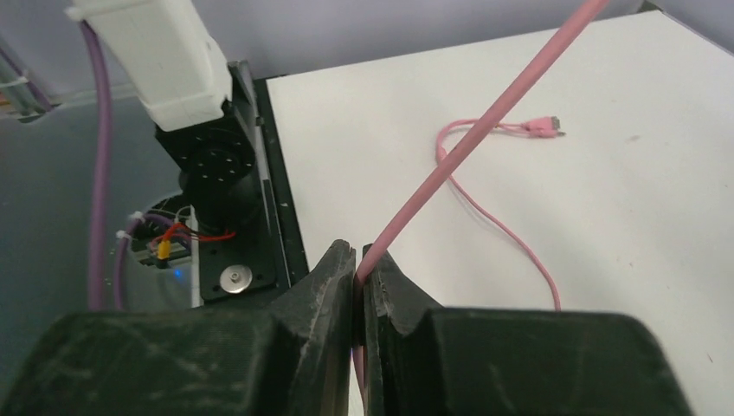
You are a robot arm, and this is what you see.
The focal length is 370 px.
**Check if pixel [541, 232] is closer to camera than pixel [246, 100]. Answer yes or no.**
No.

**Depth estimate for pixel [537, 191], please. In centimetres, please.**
About 41.6 cm.

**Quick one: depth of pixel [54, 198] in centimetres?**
42.1 cm from the camera.

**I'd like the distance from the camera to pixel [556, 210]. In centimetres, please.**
Around 40.0 cm.

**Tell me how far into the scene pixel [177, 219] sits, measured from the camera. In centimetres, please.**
Looks like 39.0 cm.

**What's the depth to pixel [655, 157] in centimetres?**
44.3 cm or so.

